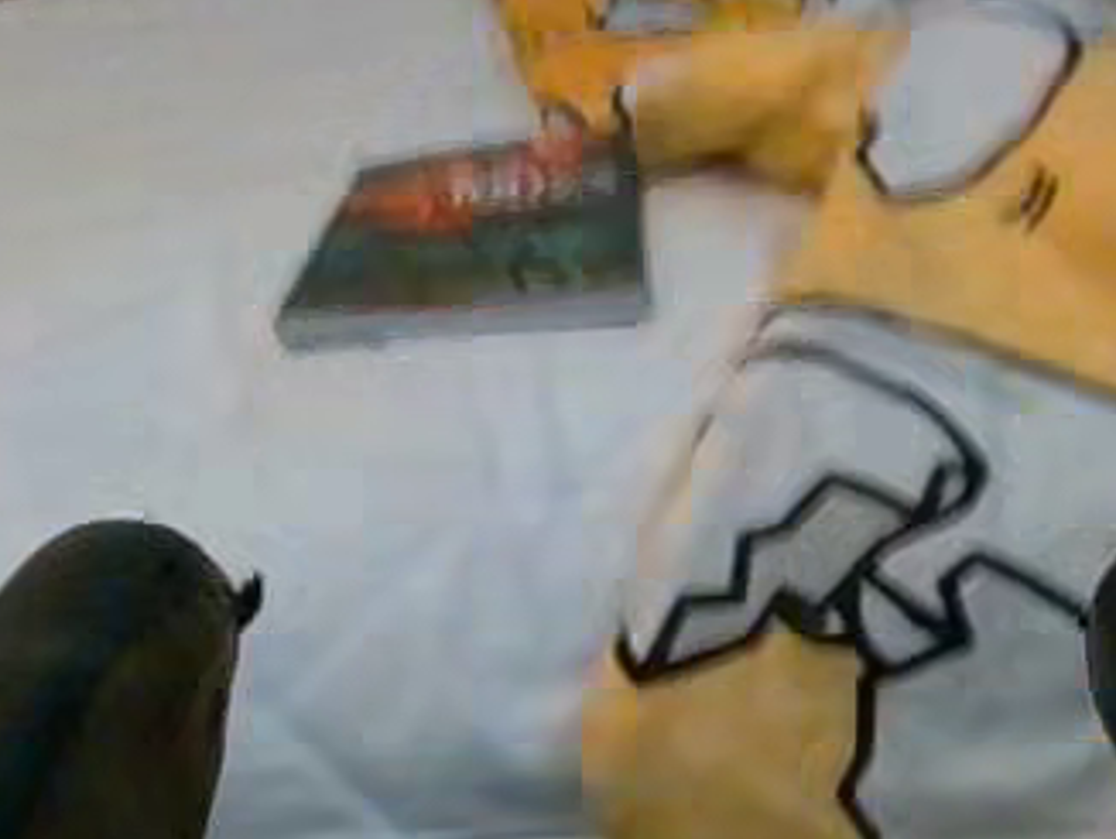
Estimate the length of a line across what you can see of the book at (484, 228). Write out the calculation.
Real span ≈ 14.0 cm
Opposite edges: (316, 243), (640, 215)
Span in pixels = sqrt((640 - 316)^2 + (243 - 215)^2) = 325 px
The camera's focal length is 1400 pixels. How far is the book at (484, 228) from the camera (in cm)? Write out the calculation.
Distance = focal length * real span / span in pixels = 1400 * 14.0 / 325 = 60.3 cm
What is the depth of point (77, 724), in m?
0.072
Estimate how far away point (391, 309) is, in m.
0.530
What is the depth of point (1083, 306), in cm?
45.8
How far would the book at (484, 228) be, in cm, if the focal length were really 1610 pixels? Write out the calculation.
Distance = focal length * real span / span in pixels = 1610 * 14.0 / 325 = 69.4 cm
